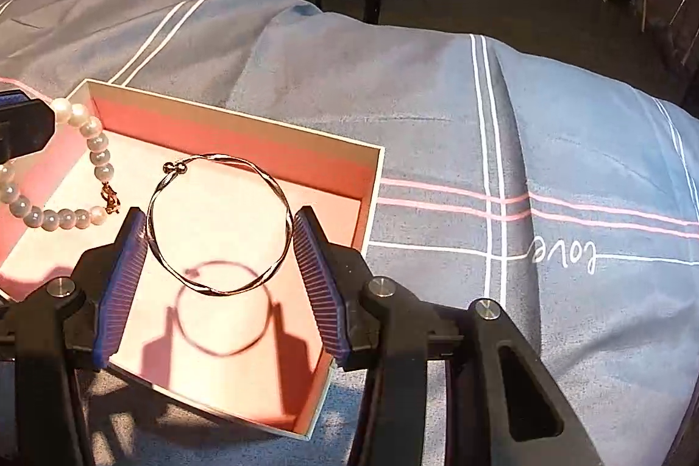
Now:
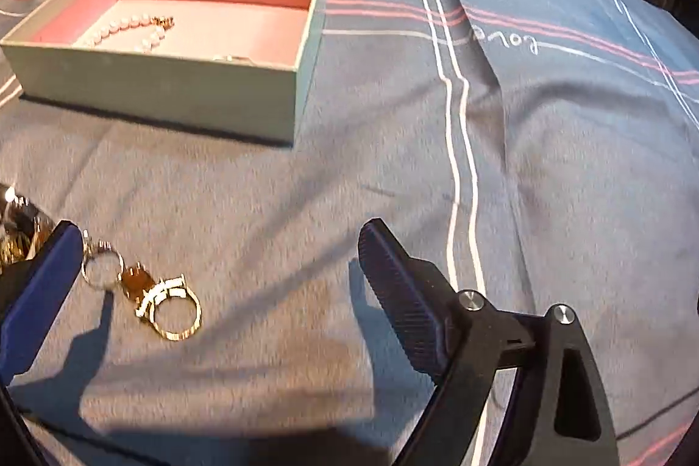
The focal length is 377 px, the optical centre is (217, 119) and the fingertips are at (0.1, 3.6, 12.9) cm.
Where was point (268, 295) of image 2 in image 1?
out of view
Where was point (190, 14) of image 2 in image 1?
[192, 184]
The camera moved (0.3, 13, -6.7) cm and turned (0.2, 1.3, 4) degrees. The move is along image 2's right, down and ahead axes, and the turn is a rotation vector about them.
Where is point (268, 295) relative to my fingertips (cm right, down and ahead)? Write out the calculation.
Match in image 1: out of view, so can't triangulate
Estimated depth ~ 13.0 cm
Right of the camera ~ 1.9 cm
Down from the camera ~ 6.6 cm
From the fingertips = (right, down, depth) - fingertips = (1.9, 6.6, 13.0) - (0.1, 3.6, 12.9) = (1.8, 3.0, 0.1) cm
Is that point where the fingertips would close? no
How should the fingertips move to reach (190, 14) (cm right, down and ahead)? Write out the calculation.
Match in image 1: (192, 184)
Lens distortion: small
With the camera's turn undone = (192, 184) rotated by (-0.2, -1.3, -4) degrees = (188, 187)
Parallax in y = 187 - 14 = 173 px
Pixels from centre = 187 - 119 = 68 px
Depth = (focal length * move down - pixels from centre * move ahead) / parallax = (377 * 13 - 68 * (-6.7)) / 173 = (4901 - (-455.6)) / 173 = 5356.6 / 173 = 31.0 cm
Right of the camera ~ -2.3 cm
Down from the camera ~ -8.9 cm
From the fingertips = (right, down, depth) - fingertips = (-2.3, -8.9, 31.0) - (0.1, 3.6, 12.9) = (-2.4, -12.5, 18.1) cm
Is that point where the fingertips would close? no
